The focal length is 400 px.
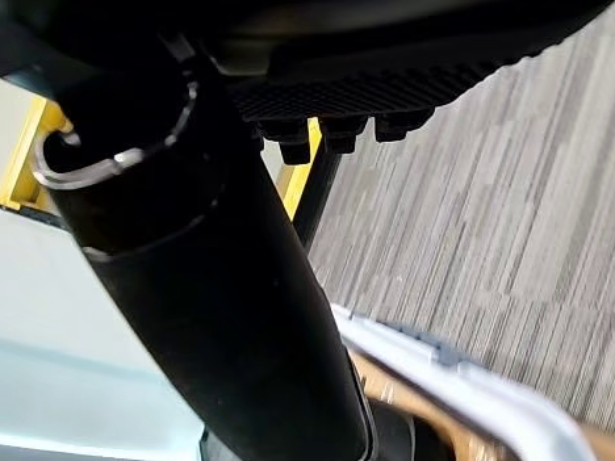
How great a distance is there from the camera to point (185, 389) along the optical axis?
7.5 centimetres

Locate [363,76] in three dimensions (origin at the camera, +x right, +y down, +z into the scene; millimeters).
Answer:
(9, -26, 69)

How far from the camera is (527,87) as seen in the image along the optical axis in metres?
1.04

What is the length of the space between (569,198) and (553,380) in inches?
14.19

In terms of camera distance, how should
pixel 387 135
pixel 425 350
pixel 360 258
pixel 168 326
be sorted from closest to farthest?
pixel 168 326 < pixel 387 135 < pixel 425 350 < pixel 360 258

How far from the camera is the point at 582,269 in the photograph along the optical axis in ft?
2.39

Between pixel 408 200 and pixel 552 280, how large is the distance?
2.156ft

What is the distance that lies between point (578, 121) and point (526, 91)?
0.729 feet

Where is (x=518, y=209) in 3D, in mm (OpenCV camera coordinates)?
(481, -47, 920)

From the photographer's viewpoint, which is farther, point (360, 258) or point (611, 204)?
point (360, 258)

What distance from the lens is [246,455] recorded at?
85mm

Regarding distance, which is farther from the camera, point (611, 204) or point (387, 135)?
point (611, 204)

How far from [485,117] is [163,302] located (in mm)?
1256

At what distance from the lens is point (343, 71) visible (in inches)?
2.62

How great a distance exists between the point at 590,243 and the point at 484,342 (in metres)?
0.29

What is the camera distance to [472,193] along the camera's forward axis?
3.553 feet

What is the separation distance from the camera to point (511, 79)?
3.635ft

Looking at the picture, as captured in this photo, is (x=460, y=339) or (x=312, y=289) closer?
(x=312, y=289)

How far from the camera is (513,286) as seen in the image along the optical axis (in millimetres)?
850

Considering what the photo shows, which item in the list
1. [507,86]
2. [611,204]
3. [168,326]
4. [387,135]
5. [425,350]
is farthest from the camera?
[507,86]

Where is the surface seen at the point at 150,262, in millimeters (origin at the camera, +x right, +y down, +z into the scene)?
(-24, 5, 60)

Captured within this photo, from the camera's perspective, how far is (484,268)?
0.95m

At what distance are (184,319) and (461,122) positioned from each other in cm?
132.9
